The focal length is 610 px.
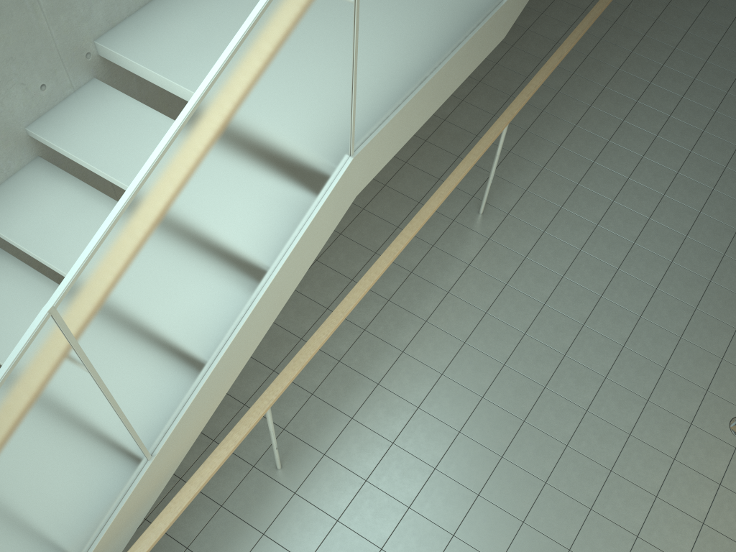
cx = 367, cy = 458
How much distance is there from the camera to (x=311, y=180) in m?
2.57

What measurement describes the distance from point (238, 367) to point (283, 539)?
1237 mm

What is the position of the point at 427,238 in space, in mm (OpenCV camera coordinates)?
(462, -1716, 4753)

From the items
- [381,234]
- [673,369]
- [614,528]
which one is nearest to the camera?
[614,528]

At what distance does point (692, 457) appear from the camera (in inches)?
161

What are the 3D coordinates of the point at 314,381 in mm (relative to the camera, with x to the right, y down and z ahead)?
(-366, -529, 4170)

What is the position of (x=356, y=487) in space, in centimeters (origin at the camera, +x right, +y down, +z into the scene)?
(-7, 18, 386)

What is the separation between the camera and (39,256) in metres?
2.90

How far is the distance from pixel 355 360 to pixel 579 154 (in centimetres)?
288

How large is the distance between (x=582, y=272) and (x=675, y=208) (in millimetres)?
1136

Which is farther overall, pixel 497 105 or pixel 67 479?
pixel 497 105

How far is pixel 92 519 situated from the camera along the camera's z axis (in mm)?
2505

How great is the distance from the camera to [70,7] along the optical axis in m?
2.90

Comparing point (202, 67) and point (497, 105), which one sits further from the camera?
point (497, 105)

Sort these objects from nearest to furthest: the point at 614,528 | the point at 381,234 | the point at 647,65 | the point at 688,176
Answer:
the point at 614,528 < the point at 381,234 < the point at 688,176 < the point at 647,65

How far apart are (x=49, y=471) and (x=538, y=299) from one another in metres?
3.64

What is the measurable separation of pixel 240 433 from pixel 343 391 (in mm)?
1255

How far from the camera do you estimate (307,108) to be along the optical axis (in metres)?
2.27

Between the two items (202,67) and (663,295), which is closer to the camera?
(202,67)

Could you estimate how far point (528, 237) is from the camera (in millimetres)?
4813

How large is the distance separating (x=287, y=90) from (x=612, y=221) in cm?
366

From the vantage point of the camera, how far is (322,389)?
4.15 meters

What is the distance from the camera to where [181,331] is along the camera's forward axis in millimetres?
2337
